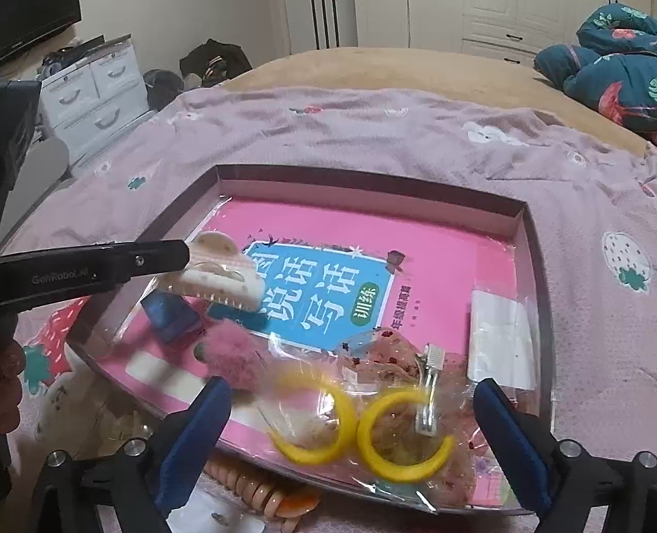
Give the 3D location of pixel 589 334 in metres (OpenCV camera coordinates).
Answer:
(0.180, 0.043, 0.161)

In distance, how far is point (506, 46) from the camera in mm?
1669

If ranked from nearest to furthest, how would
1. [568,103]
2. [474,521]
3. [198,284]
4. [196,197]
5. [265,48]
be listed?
[474,521] → [198,284] → [196,197] → [568,103] → [265,48]

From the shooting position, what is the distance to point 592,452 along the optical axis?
0.362 ft

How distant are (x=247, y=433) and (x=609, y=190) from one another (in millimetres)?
456

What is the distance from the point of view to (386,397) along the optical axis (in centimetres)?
13.5

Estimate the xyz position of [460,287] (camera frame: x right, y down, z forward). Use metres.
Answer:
(0.094, 0.014, 0.213)

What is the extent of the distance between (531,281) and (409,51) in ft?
4.60

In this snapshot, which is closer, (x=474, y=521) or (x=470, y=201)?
(x=474, y=521)

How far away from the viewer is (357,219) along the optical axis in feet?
0.91

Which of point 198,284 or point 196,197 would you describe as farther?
point 196,197

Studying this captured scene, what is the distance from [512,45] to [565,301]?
2.54 m

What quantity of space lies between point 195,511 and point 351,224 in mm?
243

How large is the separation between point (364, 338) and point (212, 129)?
1.525ft

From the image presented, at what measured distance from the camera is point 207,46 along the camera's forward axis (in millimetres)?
1751

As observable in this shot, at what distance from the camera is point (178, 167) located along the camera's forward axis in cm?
38.3

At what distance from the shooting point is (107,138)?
109.3cm

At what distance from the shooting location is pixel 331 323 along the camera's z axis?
0.20 m

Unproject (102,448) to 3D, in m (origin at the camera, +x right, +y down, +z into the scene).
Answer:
(-0.156, 0.115, 0.145)

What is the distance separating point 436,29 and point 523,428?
103.67 inches

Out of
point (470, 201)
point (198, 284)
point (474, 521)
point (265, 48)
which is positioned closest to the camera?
point (474, 521)

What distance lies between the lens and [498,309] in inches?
6.83

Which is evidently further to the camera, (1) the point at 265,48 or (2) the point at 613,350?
(1) the point at 265,48
